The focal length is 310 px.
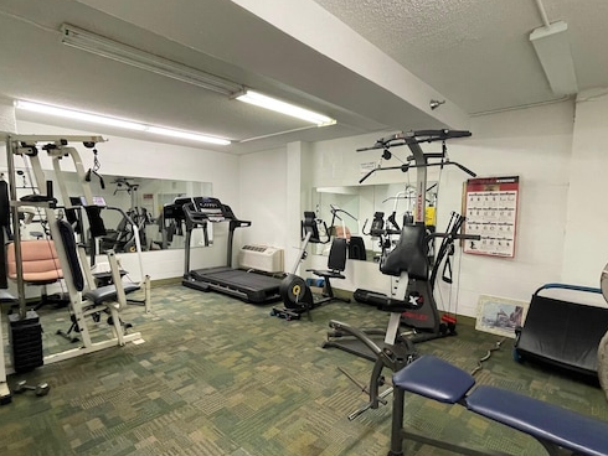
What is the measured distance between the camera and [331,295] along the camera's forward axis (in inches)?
205

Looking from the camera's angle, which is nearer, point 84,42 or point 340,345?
point 84,42

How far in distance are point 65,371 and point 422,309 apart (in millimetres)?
3731

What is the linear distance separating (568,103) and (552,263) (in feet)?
5.69

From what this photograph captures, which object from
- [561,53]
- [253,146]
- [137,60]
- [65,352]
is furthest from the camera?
[253,146]

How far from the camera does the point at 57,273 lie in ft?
15.4

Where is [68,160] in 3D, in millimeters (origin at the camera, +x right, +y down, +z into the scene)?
(-3624, -1037, 5311)

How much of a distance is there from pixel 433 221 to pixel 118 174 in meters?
5.31

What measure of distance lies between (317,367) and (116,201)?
196 inches

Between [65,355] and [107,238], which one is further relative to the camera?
[107,238]

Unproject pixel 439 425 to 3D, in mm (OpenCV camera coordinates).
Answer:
(971, 1407, 2075)

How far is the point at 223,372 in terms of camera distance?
2.92m

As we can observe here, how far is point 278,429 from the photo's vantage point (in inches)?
83.7

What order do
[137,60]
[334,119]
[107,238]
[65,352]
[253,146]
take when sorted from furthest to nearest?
[253,146] > [107,238] > [334,119] > [65,352] > [137,60]

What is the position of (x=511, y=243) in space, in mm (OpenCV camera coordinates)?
(2484, 186, 3492)

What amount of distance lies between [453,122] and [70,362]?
476cm

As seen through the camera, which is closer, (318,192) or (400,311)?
(400,311)

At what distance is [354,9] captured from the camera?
6.51 ft

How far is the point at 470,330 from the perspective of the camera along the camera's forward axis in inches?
149

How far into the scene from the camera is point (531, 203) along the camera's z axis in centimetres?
340

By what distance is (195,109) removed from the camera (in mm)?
4110

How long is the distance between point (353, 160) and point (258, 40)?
3.49m

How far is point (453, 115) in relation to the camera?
3.55m
